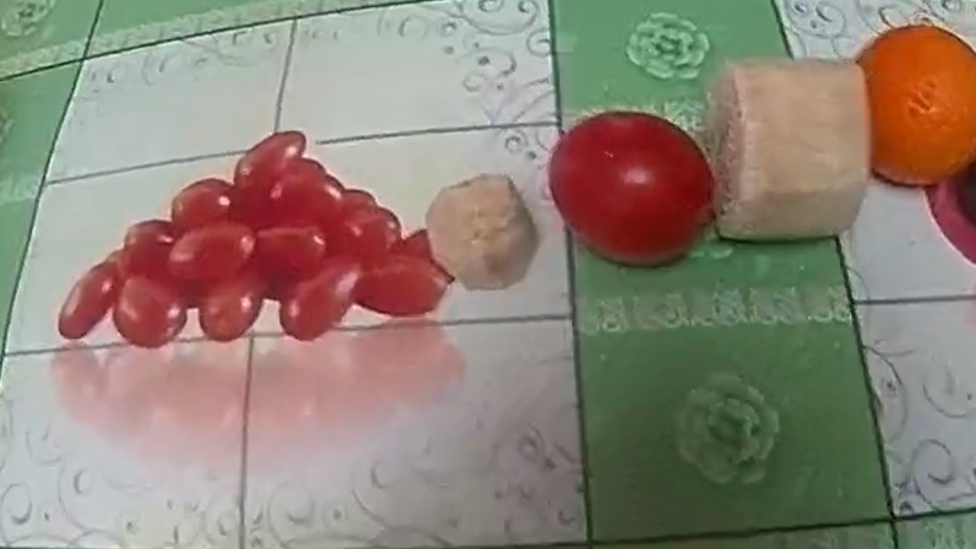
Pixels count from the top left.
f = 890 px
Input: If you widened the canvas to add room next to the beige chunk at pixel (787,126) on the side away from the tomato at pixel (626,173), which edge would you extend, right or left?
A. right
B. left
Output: A. right
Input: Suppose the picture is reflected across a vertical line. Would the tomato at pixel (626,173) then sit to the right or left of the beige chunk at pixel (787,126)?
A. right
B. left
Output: A. right
